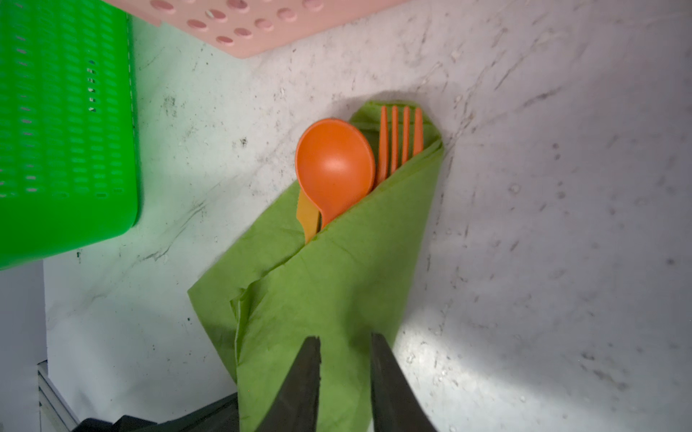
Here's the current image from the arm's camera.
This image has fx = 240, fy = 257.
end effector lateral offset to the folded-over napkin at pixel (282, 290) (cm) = left by 3.3
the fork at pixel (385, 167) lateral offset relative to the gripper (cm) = right by 2.1
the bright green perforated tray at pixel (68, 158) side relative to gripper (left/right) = left
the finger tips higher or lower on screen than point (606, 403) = higher
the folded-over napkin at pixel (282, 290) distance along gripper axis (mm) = 43
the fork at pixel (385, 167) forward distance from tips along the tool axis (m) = 0.044
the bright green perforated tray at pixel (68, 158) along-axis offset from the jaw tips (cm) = 11.8
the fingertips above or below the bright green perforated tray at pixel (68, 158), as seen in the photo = below
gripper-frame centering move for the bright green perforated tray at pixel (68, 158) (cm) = left by 20.2, up by 3.8
